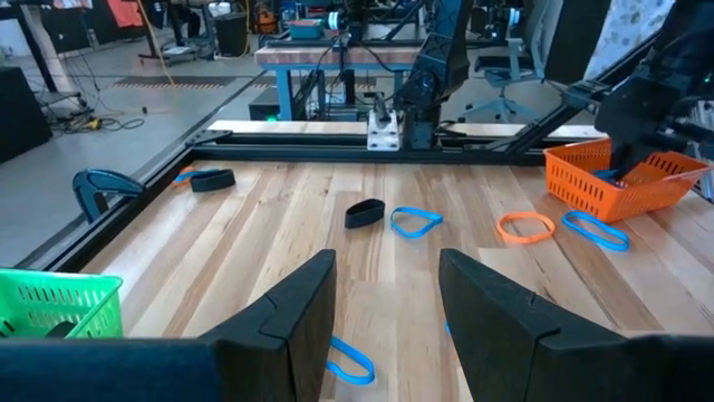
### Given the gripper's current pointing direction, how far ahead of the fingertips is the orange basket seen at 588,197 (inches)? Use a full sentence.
In the gripper's forward direction, the gap from the tips to the orange basket seen at 588,197 measures 11.8 in.

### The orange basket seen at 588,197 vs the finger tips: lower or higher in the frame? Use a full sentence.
In the frame, the orange basket seen at 588,197 appears higher than the finger tips.

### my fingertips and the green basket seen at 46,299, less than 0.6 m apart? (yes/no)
Yes

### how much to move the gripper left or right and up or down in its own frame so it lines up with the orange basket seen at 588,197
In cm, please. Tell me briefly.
Move 25.6 cm to the right and 8.0 cm down.

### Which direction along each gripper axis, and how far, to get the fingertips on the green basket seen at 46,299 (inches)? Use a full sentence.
It's 10.2 in to the left, 4.5 in down and 5.7 in forward.

